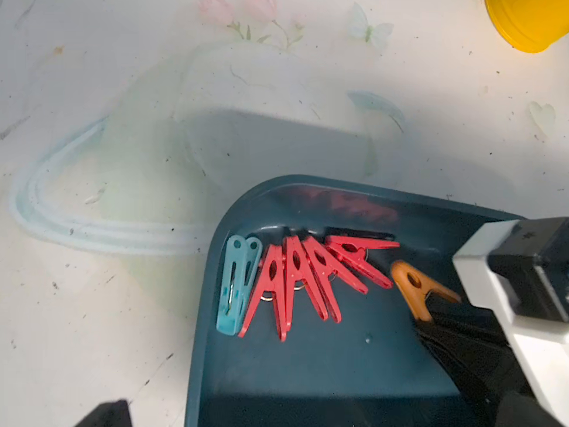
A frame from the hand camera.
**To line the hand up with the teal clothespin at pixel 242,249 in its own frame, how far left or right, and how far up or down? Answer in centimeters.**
The in-plane displacement from the gripper axis to the teal clothespin at pixel 242,249 amounts to 4.3 centimeters to the left and 5.3 centimeters down.

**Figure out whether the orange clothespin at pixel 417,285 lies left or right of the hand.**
Right!

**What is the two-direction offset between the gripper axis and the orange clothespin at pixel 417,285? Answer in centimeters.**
Move 6.9 centimeters to the right and 9.3 centimeters down.

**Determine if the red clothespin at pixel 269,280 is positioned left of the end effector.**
Yes

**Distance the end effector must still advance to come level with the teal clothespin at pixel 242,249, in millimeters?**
129 millimeters ahead.

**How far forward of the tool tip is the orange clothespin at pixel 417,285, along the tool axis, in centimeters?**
Around 14.4 centimeters forward.

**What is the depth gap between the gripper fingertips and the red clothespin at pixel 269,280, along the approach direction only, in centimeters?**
I'd say 13.2 centimeters.

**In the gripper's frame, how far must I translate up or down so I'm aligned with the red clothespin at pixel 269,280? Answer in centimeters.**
The gripper's vertical error to the red clothespin at pixel 269,280, expressed in its own frame, is 7.9 centimeters down.

